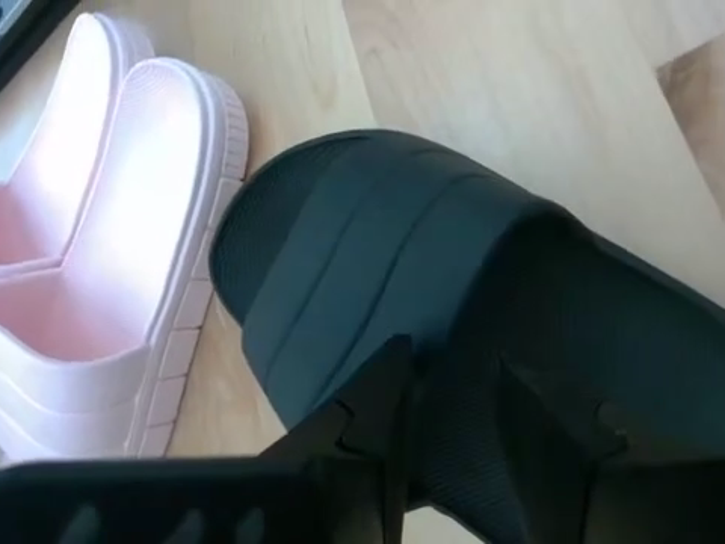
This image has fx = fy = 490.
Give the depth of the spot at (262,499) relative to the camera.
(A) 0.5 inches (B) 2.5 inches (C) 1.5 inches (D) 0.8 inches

(C)

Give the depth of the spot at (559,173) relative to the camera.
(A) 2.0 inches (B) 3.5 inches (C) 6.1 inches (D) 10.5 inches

(C)

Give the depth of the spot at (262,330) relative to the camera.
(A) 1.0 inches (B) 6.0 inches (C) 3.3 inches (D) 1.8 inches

(B)

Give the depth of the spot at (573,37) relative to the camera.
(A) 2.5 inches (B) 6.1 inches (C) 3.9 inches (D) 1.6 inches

(B)

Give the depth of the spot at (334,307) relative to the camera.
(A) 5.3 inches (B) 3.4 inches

(A)

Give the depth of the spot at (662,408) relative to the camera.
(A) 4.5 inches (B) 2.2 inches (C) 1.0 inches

(A)

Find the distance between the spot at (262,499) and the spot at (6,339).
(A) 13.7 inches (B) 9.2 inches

(B)

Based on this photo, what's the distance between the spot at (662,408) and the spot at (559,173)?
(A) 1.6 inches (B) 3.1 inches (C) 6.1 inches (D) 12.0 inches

(B)

